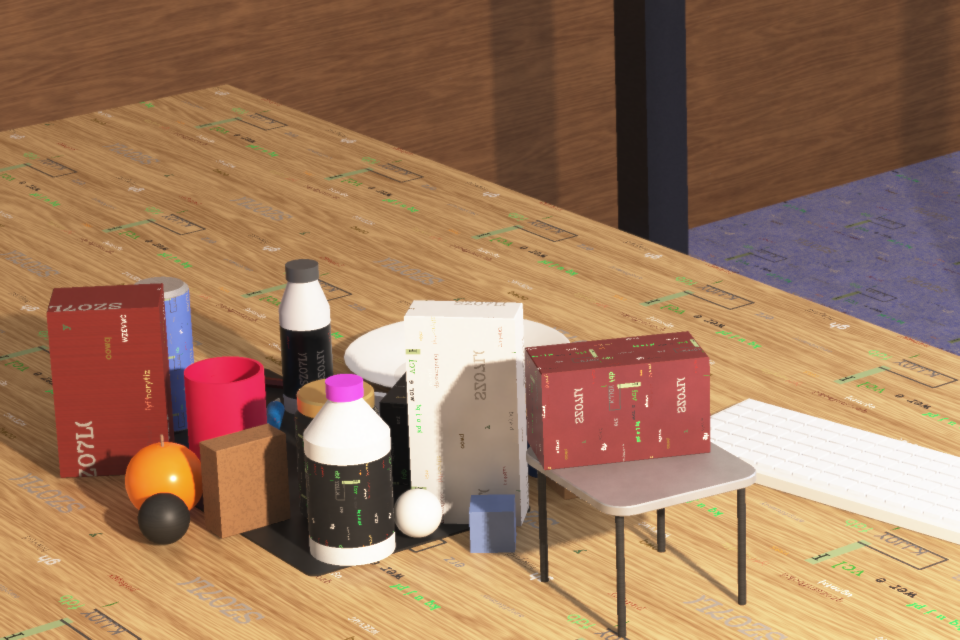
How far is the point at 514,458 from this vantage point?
2536 millimetres

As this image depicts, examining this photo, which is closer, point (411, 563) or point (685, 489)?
point (685, 489)

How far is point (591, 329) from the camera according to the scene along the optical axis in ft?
9.87

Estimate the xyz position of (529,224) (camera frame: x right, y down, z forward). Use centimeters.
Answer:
(5.3, -10.2, 332.8)

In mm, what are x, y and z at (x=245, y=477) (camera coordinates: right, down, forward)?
(-192, 129, 2551)

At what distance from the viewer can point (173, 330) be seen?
9.002ft

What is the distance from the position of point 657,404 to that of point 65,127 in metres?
1.54

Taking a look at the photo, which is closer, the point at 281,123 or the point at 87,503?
the point at 87,503

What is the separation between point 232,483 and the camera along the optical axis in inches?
100.19

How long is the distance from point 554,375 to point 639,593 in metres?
0.20

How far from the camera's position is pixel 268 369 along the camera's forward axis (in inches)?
115.28

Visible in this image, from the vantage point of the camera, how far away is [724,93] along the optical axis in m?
6.08

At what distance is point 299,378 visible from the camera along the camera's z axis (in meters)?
2.80

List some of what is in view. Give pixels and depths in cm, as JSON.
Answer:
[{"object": "ball", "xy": [163, 518], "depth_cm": 252.8}]

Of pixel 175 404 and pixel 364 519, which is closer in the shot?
pixel 364 519

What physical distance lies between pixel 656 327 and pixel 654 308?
5.5cm

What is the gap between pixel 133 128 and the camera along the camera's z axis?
373.8 cm

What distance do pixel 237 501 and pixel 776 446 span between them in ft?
1.53
